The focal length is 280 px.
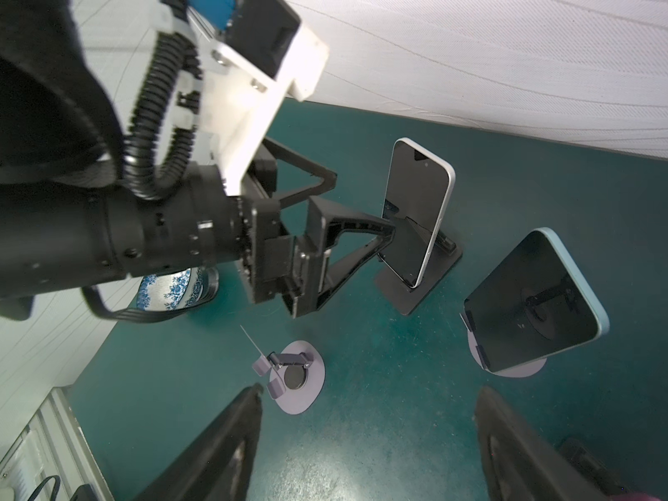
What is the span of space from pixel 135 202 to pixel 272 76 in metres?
0.09

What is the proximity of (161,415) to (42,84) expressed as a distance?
0.52 meters

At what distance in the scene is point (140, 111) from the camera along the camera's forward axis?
0.403 feet

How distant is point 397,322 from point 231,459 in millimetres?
310

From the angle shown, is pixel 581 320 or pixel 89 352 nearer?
pixel 581 320

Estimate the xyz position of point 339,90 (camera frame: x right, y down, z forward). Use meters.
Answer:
(0.014, -0.304, 0.560)

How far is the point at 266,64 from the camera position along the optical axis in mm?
136

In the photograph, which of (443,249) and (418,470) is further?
(443,249)

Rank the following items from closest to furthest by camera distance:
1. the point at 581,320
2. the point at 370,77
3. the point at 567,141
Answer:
1. the point at 581,320
2. the point at 567,141
3. the point at 370,77

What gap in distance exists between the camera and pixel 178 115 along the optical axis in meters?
0.14

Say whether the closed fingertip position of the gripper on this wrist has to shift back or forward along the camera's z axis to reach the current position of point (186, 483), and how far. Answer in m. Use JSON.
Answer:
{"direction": "back", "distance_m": 0.033}

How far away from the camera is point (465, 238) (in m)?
0.37

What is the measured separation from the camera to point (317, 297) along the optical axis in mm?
169

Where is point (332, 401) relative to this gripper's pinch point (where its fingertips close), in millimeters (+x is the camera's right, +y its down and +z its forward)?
(-9, 134, 275)

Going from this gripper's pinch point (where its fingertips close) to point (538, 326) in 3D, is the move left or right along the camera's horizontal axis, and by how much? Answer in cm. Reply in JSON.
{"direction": "right", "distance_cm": 13.3}

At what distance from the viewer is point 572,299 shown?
152 mm

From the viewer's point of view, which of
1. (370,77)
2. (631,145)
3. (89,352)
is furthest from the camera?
(89,352)

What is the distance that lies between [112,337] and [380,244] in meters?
0.65

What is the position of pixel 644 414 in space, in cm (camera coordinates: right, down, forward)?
(28.8, 14.4, 23.1)

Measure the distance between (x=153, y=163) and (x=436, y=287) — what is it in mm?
325

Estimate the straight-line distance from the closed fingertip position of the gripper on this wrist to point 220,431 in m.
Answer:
0.04

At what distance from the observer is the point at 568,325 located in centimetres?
15.8

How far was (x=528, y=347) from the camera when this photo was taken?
0.20 m

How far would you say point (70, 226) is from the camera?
0.442ft

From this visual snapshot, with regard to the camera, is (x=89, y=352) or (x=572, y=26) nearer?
(x=572, y=26)

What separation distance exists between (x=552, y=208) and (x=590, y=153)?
0.299 ft

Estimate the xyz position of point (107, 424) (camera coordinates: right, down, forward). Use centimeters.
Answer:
(-37.9, 27.5, 53.6)
